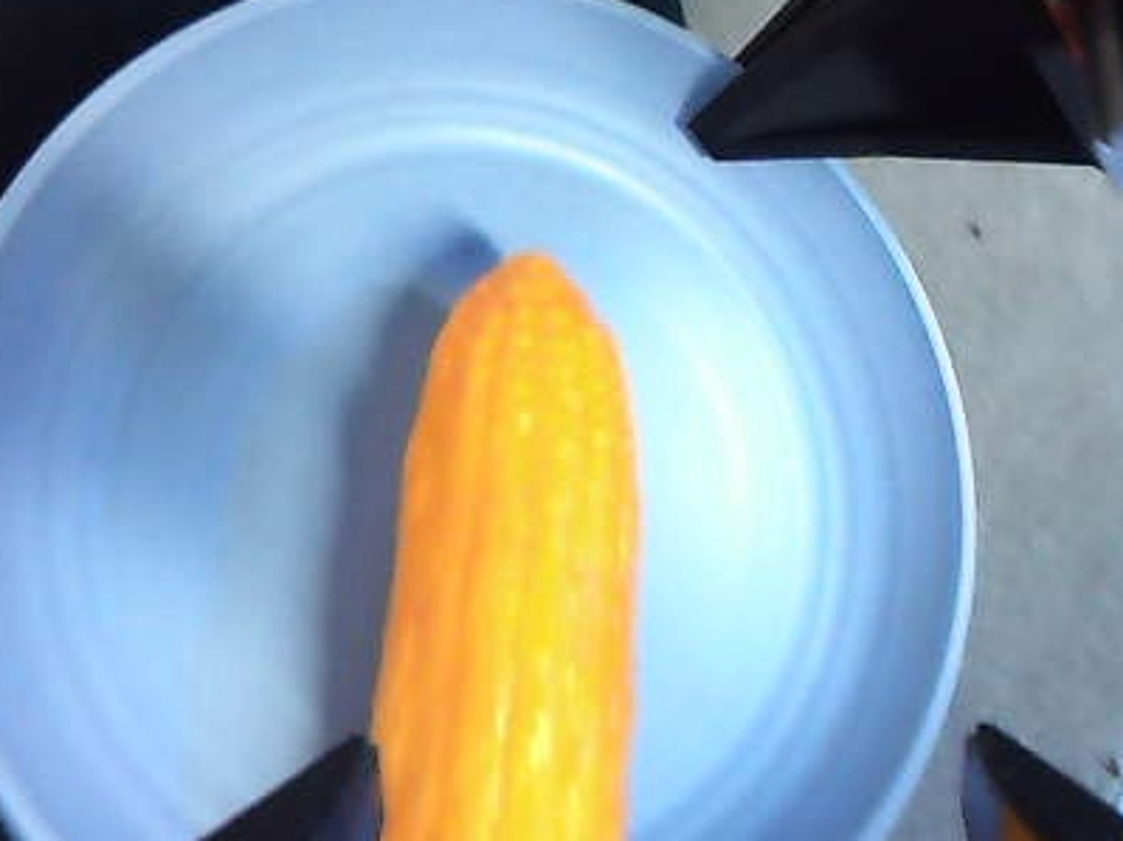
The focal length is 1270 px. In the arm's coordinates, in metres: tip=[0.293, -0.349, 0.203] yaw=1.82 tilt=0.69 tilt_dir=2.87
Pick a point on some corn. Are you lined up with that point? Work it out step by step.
Corn: pixel (502, 684)
Spot straight below the gripper: (460, 764)
Offset right in the picture ~ 0.006 m
Offset up in the picture ~ 0.013 m
Picture right, in the arm's axes = (cos(yaw), sin(yaw)) = (cos(1.82), sin(1.82)) = (-0.247, 0.969)
Picture up, in the arm's axes = (-sin(yaw), cos(yaw)) = (-0.969, -0.247)
Move = offset right * picture right + offset up * picture up = 0.006 * (-0.247, 0.969) + 0.013 * (-0.969, -0.247) = (-0.014, 0.003) m
New position = tip + move = (0.293, -0.349) + (-0.014, 0.003) = (0.279, -0.346) m
Length of the move = sqrt((-0.014)**2 + 0.003**2) = 0.014 m
Lined up (within 0.02 m)? 0.014 < 0.02, so yes
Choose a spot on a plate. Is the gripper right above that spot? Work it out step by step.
Plate: pixel (150, 347)
Spot straight below the gripper: (460, 764)
Offset right in the picture ~ -0.053 m
Offset up in the picture ~ 0.079 m
Picture right, in the arm's axes = (cos(yaw), sin(yaw)) = (cos(1.82), sin(1.82)) = (-0.247, 0.969)
Picture up, in the arm's axes = (-sin(yaw), cos(yaw)) = (-0.969, -0.247)
Move = offset right * picture right + offset up * picture up = -0.053 * (-0.247, 0.969) + 0.079 * (-0.969, -0.247) = (-0.063, -0.071) m
New position = tip + move = (0.293, -0.349) + (-0.063, -0.071) = (0.230, -0.420) m
Length of the move = sqrt((-0.063)**2 + (-0.071)**2) = 0.095 m
Lined up (within 0.02 m)? 0.095 >= 0.02, so no
